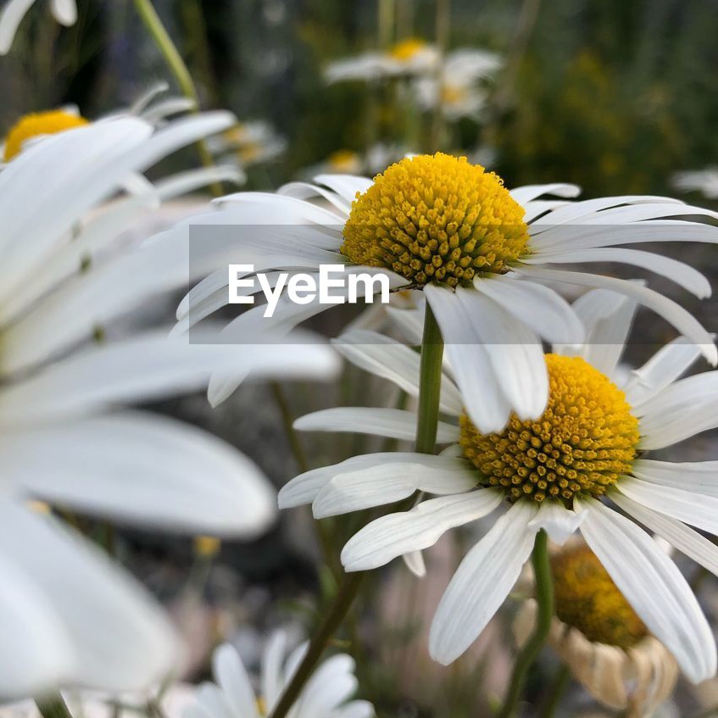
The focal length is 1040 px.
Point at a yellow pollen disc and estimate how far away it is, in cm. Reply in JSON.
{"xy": [436, 222], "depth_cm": 11.3}
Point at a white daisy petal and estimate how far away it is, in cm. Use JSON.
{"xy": [481, 585], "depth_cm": 10.4}
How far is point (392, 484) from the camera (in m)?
0.106
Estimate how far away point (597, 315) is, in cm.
12.9
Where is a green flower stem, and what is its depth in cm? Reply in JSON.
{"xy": [442, 4], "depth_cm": 26.1}
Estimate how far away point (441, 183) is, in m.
0.117
